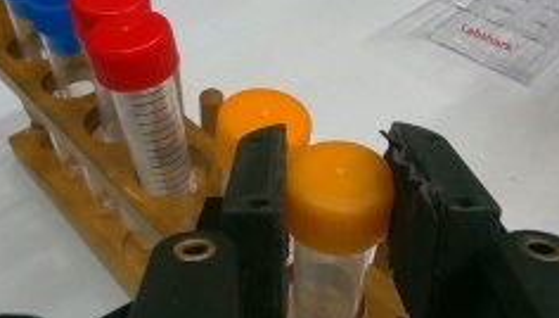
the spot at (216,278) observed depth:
6 cm
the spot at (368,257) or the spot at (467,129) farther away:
the spot at (467,129)
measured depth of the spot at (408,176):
8 cm
